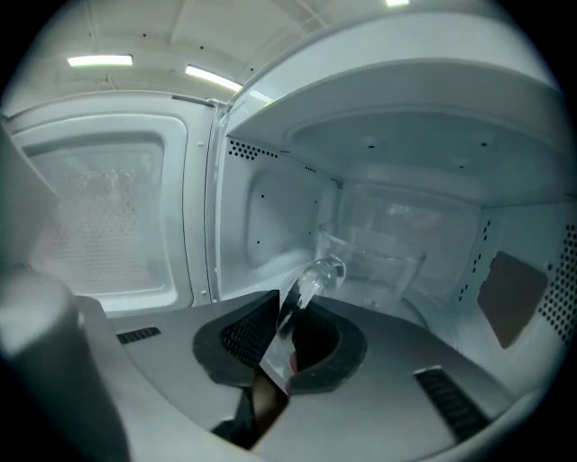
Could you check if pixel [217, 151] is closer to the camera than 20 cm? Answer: yes
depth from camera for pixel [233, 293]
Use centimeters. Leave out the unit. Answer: 15.8
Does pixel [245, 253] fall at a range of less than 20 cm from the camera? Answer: yes
